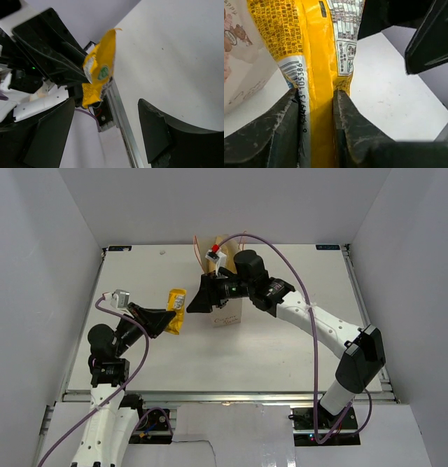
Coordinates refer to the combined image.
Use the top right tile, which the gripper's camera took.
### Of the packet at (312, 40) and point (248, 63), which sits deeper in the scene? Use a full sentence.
Checking the packet at (312, 40) against point (248, 63), the farther from the camera turns out to be point (248, 63).

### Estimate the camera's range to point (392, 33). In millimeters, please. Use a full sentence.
In camera coordinates, point (392, 33) has a depth of 902 millimeters.

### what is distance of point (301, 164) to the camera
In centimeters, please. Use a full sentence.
From the lens, point (301, 164) is about 13 centimeters away.

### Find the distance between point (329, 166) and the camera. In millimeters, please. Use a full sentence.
From the viewpoint of this photo, point (329, 166) is 137 millimeters away.

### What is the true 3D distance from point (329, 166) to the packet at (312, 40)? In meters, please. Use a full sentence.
The distance separating point (329, 166) and the packet at (312, 40) is roughly 0.06 meters.

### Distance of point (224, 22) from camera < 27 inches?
Yes.

